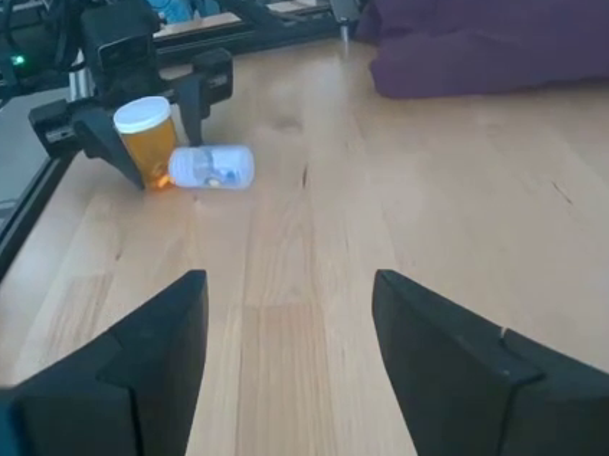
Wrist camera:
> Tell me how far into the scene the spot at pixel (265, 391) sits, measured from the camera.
23.1 centimeters
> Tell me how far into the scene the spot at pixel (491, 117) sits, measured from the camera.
38.9 centimeters
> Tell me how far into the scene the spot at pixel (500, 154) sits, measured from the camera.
35.0 centimeters
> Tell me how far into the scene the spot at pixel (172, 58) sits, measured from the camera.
57.6 centimeters
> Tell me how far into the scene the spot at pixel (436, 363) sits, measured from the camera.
8.4 centimeters
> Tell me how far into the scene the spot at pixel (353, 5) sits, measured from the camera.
57.0 centimeters
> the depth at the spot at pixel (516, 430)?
6.6 centimeters
